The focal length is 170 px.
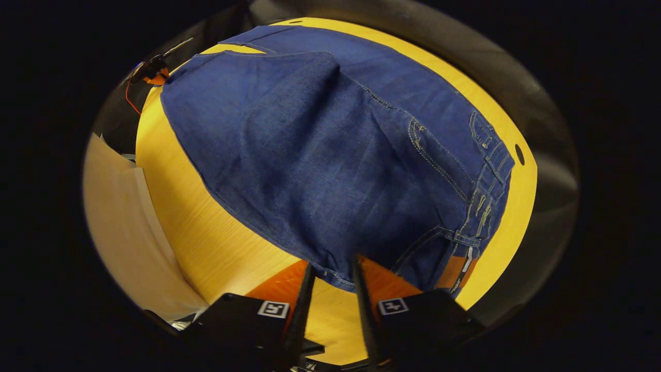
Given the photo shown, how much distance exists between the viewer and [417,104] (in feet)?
0.57

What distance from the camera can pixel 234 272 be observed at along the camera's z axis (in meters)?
0.15

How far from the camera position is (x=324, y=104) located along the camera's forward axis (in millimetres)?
163

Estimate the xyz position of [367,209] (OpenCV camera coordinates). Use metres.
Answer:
(0.033, 0.020, 0.149)

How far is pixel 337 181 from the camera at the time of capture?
0.15 m

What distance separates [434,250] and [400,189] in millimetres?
86

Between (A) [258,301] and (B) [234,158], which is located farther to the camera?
(B) [234,158]

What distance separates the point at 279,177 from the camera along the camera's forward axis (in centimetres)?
15.4

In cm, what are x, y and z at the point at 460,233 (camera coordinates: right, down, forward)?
(14.9, 5.7, 14.2)

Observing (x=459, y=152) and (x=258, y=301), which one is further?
(x=459, y=152)

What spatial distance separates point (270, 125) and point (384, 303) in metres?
0.19

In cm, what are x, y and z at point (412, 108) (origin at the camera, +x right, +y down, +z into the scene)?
(10.6, -12.0, 17.2)

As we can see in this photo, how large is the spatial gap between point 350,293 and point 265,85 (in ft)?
1.00

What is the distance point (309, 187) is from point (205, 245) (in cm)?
15.3

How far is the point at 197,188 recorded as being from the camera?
154 mm

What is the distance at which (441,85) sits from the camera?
0.18 m

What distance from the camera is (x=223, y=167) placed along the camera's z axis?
6.02 inches

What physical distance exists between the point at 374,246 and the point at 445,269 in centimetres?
10.3

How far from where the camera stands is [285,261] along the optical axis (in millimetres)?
149

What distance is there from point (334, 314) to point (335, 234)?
0.390ft

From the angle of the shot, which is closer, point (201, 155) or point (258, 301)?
point (258, 301)
